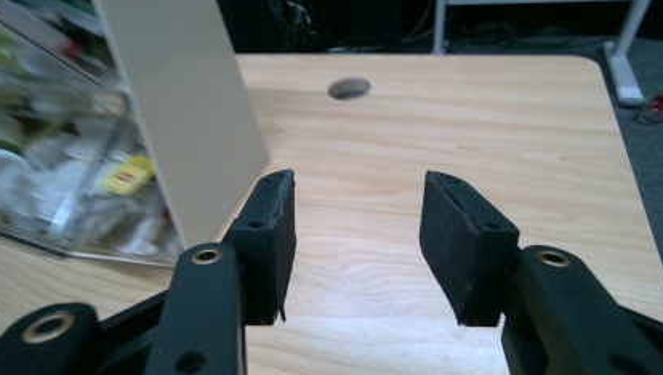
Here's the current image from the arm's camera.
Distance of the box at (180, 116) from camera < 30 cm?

Yes.

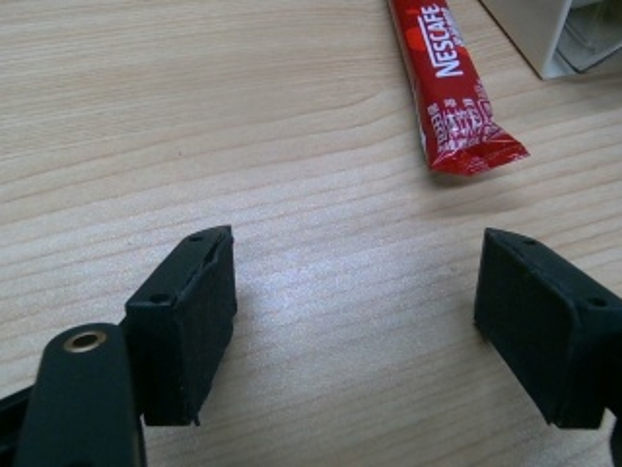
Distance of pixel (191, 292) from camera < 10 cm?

Yes.

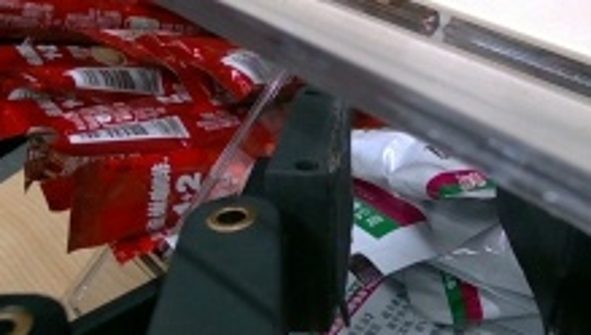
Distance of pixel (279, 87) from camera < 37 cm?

Yes.

